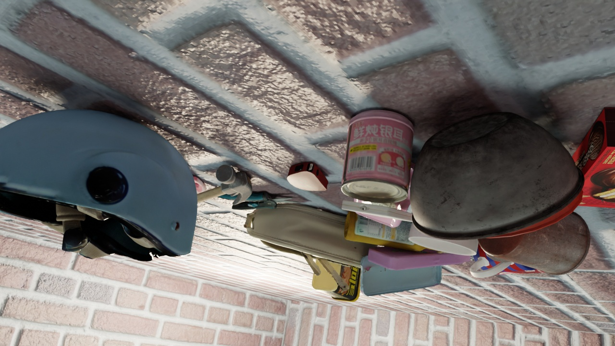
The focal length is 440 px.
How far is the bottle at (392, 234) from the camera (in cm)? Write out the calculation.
Edge pixels: (343, 233), (431, 249)
True size ≈ 15.5 cm
Size in the image = √((431 - 343)² + (249 - 233)²) = 89 px
Depth = focal length · true size / size in the image = 440 · 15.5 / 89 = 76.6 cm
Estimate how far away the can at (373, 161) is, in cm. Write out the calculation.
Edge pixels: (377, 109), (377, 203)
True size ≈ 9.4 cm
Size in the image = 203 - 109 = 94 px
Depth = focal length · true size / size in the image = 440 · 9.4 / 94 = 44.0 cm
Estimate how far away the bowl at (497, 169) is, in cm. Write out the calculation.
Edge pixels: (411, 176), (584, 176)
True size ≈ 15.2 cm
Size in the image = 584 - 411 = 173 px
Depth = focal length · true size / size in the image = 440 · 15.2 / 173 = 38.7 cm
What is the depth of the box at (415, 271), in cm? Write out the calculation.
Edge pixels: (361, 260), (470, 260)
True size ≈ 20.1 cm
Size in the image = 470 - 361 = 109 px
Depth = focal length · true size / size in the image = 440 · 20.1 / 109 = 81.1 cm
